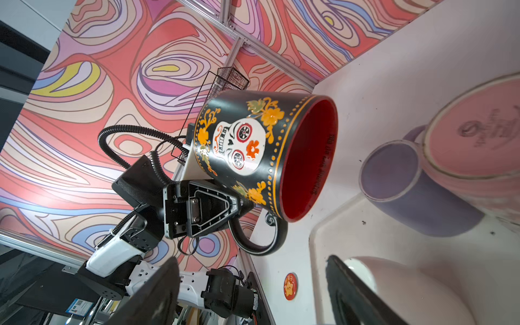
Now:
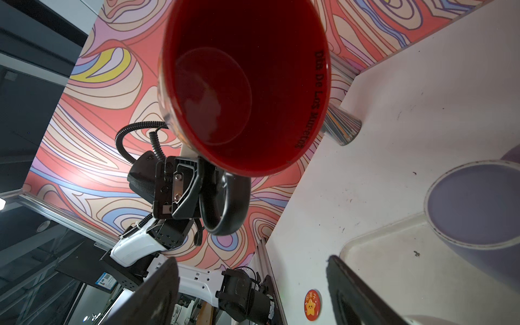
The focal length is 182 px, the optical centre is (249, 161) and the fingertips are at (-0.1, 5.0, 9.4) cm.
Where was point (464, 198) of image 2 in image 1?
[381, 169]
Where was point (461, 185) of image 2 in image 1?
[381, 160]
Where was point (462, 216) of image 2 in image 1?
[380, 181]
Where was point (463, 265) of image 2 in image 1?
[392, 223]
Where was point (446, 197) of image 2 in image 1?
[372, 170]
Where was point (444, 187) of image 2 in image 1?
[371, 163]
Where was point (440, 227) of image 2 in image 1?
[368, 192]
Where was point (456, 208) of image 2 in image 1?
[377, 177]
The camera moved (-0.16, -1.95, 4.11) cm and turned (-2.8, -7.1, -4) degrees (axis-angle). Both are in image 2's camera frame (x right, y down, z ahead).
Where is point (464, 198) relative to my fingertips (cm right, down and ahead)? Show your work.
In image 1: (381, 169)
Lens distortion: small
Without the rotation = (381, 169) rotated by (2.8, 7.1, 4) degrees = (418, 171)
Shift in x = 418 − 464 = -46 px
Pixels from centre = 418 − 249 = 169 px
Depth = (focal length × move right − pixels from centre × move ahead) / shift = (182 × (-0.16) − 169 × 4.11) / (-46) = (-29.12 − 694.59) / (-46) = -723.71 / (-46) = 15.7 cm
Right of the camera ≈ 18.6 cm
Down from the camera ≈ 3.0 cm
From the fingertips = (right, down, depth) − fingertips = (18.6, 3.0, 15.7) − (-0.1, 5.0, 9.4) = (18.7, -2.0, 6.3) cm
Between the fingers? no
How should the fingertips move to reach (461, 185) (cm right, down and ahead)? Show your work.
In image 1: (381, 160)
Lens distortion: small
Without the rotation = (381, 160) rotated by (2.8, 7.1, 4) degrees = (419, 162)
Shift in x = 419 − 461 = -42 px
Pixels from centre = 419 − 249 = 170 px
Depth = (focal length × move right − pixels from centre × move ahead) / shift = (182 × (-0.16) − 170 × 4.11) / (-42) = (-29.12 − 698.7) / (-42) = -727.82 / (-42) = 17.3 cm
Right of the camera ≈ 20.2 cm
Down from the camera ≈ 2.1 cm
From the fingertips = (right, down, depth) − fingertips = (20.2, 2.1, 17.3) − (-0.1, 5.0, 9.4) = (20.3, -2.9, 7.9) cm
Between the fingers? no
